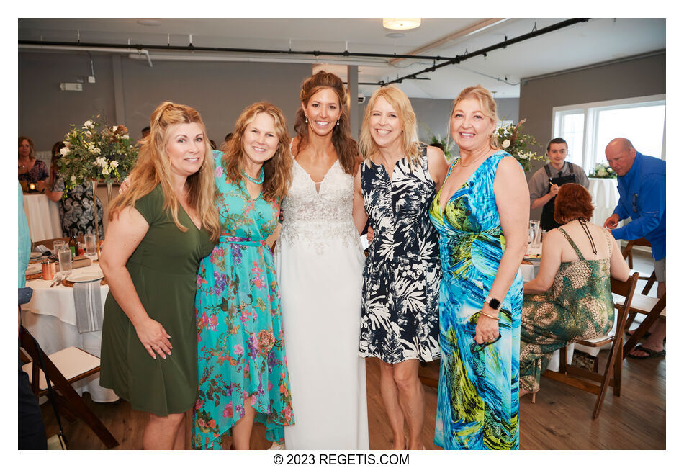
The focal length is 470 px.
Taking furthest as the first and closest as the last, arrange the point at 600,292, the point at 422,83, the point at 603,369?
the point at 422,83 > the point at 603,369 > the point at 600,292

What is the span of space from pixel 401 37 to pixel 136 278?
749 cm

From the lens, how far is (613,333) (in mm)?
3730

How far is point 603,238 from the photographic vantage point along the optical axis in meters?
2.75

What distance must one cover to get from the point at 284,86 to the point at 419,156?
8.01 meters

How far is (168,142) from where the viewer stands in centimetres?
177

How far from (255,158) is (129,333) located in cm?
84

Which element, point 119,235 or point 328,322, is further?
point 328,322

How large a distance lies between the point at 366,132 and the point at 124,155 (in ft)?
5.96

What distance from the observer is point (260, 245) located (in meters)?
2.06

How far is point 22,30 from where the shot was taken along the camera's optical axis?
7.29 metres

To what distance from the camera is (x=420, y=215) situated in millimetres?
2150

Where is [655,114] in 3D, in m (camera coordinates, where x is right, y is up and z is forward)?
(5.61, 2.15, 8.48)

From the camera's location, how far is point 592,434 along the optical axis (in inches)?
104

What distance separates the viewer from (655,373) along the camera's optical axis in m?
3.41

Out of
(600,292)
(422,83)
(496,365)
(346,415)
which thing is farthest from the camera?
(422,83)

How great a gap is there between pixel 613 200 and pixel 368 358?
22.1 ft

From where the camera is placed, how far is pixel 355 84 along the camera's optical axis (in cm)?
1012

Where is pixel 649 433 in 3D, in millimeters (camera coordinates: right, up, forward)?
(1722, -1114, 2650)

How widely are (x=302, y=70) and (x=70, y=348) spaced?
316 inches

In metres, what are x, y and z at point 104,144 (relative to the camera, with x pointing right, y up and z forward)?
(-1.55, 0.59, 3.10)

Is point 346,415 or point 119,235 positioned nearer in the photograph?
point 119,235
